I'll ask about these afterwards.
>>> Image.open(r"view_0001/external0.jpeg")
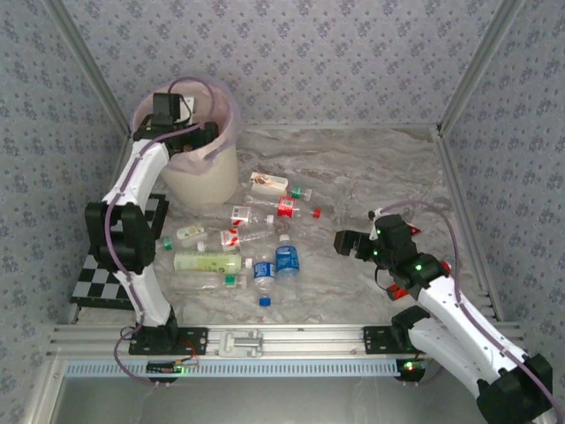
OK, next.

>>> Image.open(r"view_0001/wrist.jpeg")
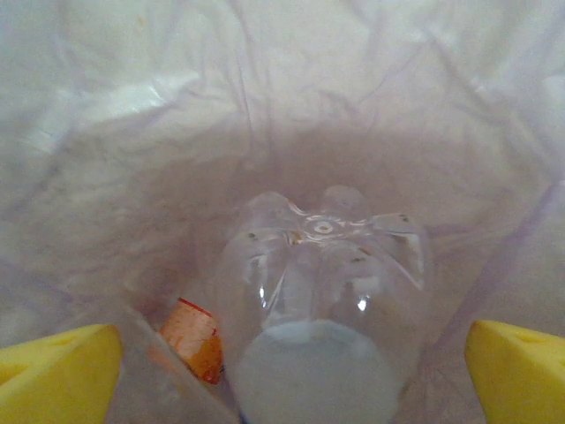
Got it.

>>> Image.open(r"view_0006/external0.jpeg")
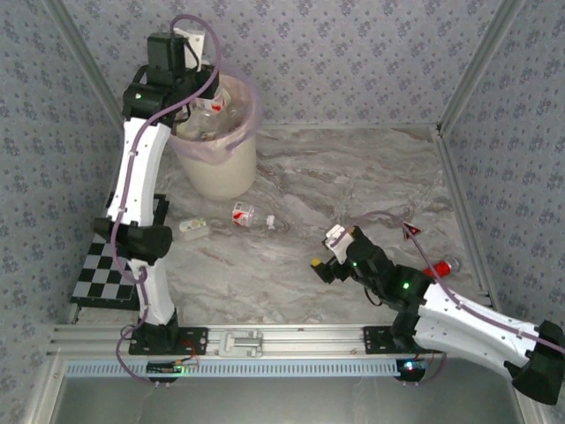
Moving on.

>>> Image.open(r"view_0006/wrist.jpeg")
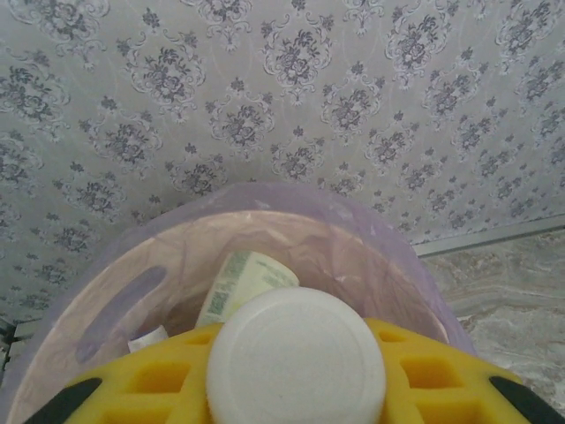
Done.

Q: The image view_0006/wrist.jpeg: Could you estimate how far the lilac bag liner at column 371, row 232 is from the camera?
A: 25.5 centimeters
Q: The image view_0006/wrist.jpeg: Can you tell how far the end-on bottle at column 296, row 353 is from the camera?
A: 6.7 centimeters
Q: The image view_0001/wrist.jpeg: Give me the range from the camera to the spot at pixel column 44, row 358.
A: 7.1 centimeters
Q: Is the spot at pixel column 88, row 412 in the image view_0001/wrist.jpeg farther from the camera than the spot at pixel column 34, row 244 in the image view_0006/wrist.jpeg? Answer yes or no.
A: no
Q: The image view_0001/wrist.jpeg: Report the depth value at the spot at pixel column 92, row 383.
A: 8.2 centimeters
